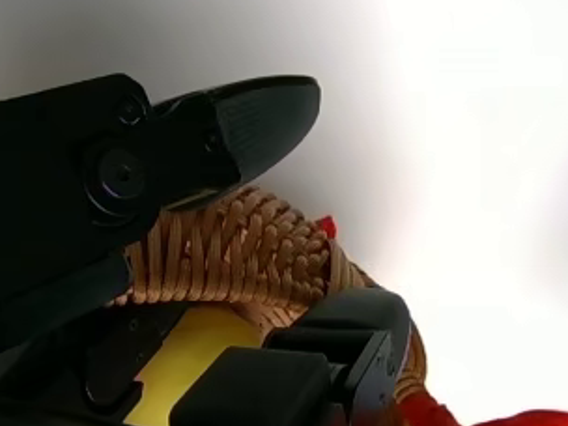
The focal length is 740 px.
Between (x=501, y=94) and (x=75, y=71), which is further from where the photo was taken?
(x=501, y=94)

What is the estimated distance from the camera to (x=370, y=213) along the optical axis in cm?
28.3

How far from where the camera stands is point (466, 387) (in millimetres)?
394

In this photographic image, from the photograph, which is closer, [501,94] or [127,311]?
[127,311]

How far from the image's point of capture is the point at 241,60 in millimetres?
225

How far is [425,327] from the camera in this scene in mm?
343

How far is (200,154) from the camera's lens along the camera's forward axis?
0.339 feet

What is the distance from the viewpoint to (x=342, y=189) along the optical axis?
10.67 inches

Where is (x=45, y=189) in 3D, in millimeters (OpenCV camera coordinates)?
(-28, -3, 87)

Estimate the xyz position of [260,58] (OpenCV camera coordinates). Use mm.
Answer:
(-7, -45, 227)

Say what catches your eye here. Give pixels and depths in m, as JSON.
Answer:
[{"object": "wicker", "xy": [225, 253], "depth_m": 0.148}]

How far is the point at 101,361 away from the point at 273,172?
140mm

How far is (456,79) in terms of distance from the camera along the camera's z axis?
0.255 m

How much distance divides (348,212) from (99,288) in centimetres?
19.3

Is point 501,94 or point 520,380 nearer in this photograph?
point 501,94

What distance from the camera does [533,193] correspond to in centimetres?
30.5

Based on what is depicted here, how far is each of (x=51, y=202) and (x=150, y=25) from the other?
0.435 feet

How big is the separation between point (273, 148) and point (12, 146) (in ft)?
0.142
